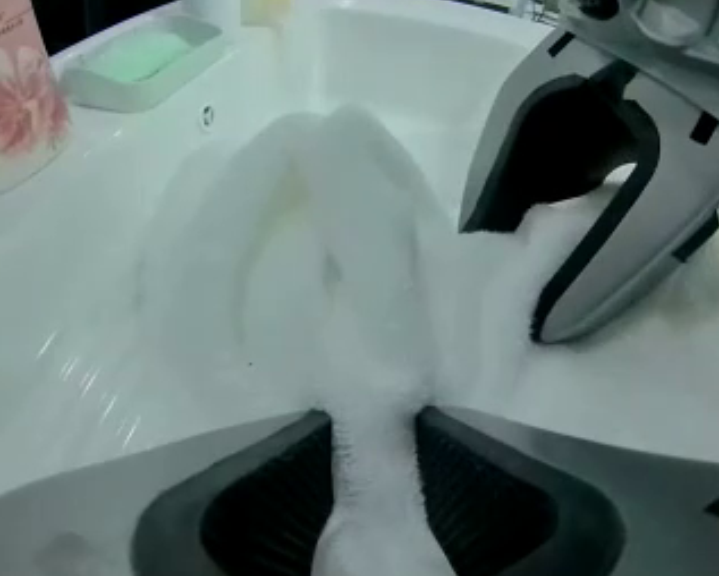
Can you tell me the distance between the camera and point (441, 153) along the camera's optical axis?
411 millimetres

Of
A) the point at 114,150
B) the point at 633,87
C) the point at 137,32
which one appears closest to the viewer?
the point at 633,87

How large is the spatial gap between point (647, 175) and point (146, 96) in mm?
264

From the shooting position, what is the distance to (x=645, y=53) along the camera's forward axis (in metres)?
0.080

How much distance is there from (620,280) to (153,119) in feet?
0.871

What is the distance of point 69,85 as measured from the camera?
0.167 m

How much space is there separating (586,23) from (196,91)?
0.254 m

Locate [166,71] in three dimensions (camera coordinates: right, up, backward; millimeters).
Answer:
(-133, 144, -188)

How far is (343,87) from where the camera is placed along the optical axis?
17.16 inches

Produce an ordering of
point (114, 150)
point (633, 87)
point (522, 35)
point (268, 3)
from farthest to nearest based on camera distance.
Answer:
point (522, 35) > point (268, 3) > point (114, 150) > point (633, 87)

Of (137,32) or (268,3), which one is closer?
(137,32)

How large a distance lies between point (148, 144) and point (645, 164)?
260 millimetres

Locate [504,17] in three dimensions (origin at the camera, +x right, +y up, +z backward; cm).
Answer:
(20.5, 37.6, -37.1)

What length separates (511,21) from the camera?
0.367 meters

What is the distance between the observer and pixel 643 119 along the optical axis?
0.086 m

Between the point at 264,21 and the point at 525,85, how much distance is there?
308 mm

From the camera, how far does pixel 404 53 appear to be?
1.285 ft

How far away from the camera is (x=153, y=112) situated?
190 mm

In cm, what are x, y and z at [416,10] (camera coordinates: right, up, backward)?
(7.6, 36.9, -36.7)

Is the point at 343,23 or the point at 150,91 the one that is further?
the point at 343,23

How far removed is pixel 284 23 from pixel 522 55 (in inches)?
11.67

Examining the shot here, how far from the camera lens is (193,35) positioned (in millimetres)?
226

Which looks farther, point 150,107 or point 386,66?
point 386,66
